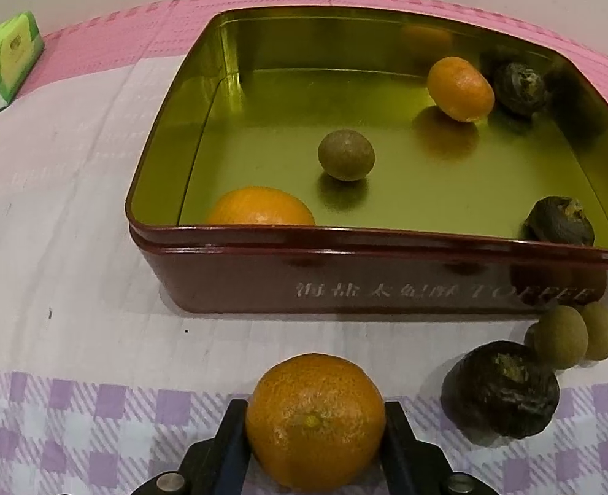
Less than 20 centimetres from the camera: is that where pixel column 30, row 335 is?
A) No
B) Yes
B
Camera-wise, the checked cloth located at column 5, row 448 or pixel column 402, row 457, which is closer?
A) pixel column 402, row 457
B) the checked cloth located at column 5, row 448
A
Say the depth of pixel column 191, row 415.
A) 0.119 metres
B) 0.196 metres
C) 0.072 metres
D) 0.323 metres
A
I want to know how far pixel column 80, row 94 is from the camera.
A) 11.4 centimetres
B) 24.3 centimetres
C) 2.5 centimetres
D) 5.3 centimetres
B
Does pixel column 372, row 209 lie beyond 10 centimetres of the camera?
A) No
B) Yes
B
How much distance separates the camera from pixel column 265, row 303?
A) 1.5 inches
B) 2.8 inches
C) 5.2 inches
C
